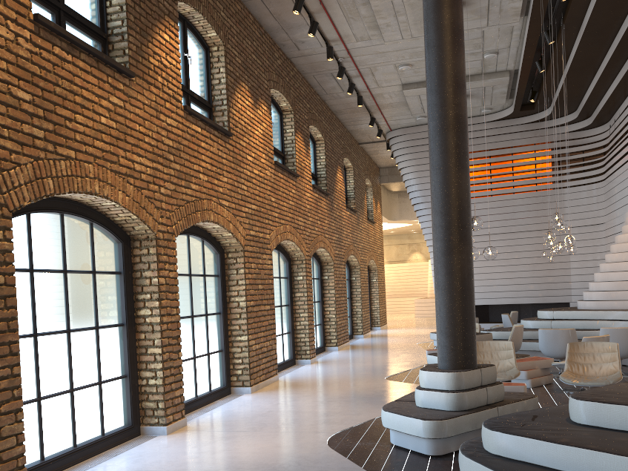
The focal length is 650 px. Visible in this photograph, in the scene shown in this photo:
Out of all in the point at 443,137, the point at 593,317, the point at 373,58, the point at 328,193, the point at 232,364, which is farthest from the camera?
the point at 328,193

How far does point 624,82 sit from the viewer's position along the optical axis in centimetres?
1381

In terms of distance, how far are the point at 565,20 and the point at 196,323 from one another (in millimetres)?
8211

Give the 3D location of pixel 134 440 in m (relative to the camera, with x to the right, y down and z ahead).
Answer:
(-1.96, 2.22, 6.87)

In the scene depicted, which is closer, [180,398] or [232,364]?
[180,398]

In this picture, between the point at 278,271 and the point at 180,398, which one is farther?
the point at 278,271

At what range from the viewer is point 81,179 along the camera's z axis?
5.91 metres

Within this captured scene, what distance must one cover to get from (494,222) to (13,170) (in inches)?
608

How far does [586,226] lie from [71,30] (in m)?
14.5

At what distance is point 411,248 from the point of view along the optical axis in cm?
4000

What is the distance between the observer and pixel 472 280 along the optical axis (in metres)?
6.34

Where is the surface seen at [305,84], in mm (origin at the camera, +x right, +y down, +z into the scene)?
(-188, -3272, 14742)

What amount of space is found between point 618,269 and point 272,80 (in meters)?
7.38

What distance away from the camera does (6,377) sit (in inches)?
185

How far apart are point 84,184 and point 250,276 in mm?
4505

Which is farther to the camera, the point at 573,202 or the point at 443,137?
the point at 573,202

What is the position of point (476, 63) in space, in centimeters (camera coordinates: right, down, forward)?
(340, -358, 1439)

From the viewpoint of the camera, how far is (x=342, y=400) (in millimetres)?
8854

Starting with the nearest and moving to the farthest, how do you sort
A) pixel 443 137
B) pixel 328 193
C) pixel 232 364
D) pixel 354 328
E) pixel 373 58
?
1. pixel 443 137
2. pixel 232 364
3. pixel 373 58
4. pixel 328 193
5. pixel 354 328

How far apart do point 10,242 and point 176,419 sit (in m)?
3.26

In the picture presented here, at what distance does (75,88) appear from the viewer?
594 cm

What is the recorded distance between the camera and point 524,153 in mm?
19791

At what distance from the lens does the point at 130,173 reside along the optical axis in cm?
678
